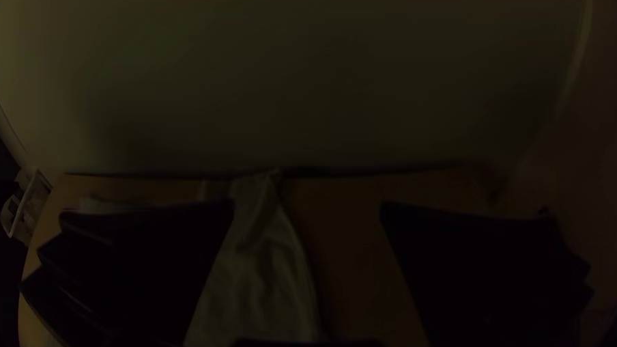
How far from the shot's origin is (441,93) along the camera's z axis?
301 millimetres

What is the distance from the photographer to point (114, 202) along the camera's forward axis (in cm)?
38.8

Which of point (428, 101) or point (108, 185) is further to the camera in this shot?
point (108, 185)

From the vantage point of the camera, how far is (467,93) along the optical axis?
0.299 metres

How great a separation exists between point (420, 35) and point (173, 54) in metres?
0.324

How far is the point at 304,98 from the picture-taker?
31.2 cm

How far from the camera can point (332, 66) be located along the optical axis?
0.896ft

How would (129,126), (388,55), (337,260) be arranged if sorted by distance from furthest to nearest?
(129,126)
(337,260)
(388,55)

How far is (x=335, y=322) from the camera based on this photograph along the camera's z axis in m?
0.248

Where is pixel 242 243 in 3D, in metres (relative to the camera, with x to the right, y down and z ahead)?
(-0.096, 0.104, 0.325)

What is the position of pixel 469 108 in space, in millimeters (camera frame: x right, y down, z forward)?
(279, -103, 323)

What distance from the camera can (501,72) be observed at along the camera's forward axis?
259mm

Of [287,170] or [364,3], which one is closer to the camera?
[364,3]

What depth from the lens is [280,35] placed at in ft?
0.780

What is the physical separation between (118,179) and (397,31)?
0.635 metres

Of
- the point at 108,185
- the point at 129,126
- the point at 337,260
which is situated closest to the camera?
the point at 337,260

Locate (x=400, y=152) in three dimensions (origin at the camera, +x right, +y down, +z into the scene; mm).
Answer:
(168, -35, 402)

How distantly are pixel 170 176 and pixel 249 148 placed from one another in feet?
0.683

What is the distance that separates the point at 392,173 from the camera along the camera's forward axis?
14.98 inches

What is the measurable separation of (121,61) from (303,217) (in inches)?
14.57

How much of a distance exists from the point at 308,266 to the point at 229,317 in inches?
5.10

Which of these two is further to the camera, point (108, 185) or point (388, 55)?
point (108, 185)

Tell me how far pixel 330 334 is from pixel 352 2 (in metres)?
0.389
